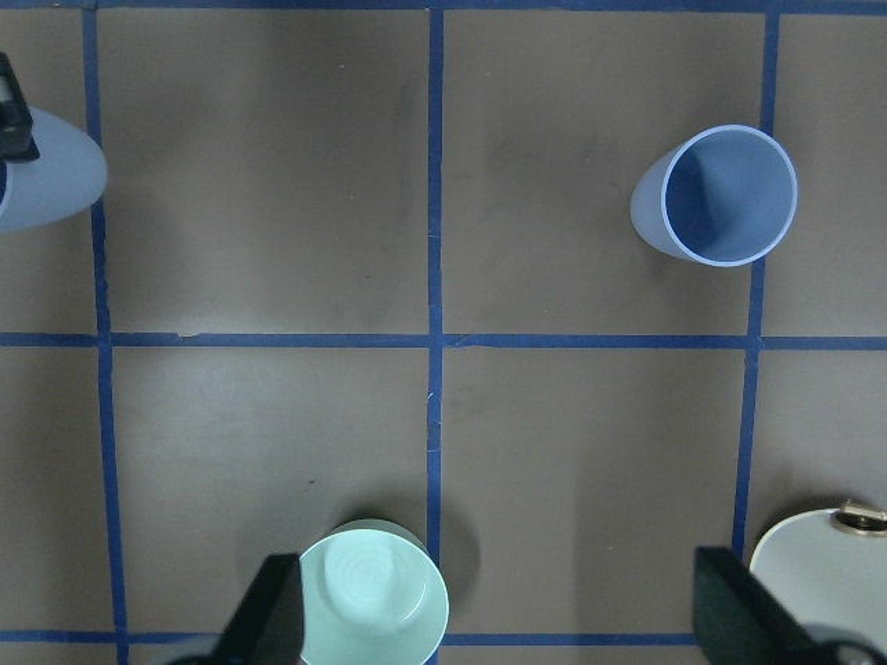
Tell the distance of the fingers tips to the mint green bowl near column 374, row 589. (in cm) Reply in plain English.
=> The gap from the gripper tips to the mint green bowl near column 374, row 589 is around 37.5 cm.
